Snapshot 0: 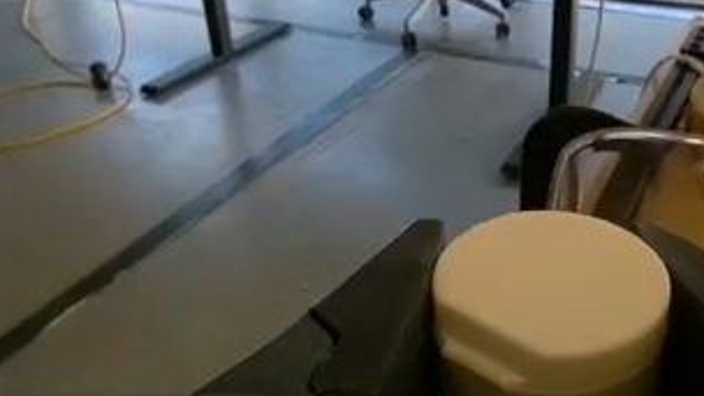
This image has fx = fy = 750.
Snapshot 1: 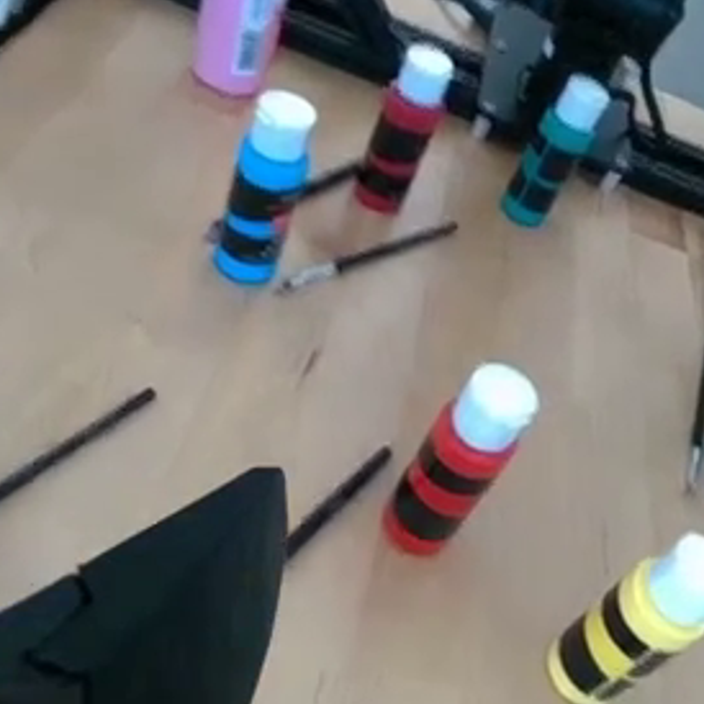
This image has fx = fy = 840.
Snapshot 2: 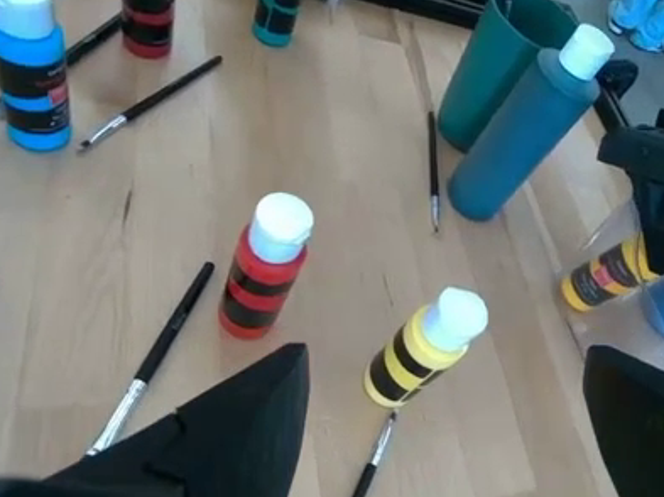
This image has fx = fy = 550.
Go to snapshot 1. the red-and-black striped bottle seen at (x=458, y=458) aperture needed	0.030 meters.
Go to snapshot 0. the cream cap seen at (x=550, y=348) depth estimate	0.077 meters.
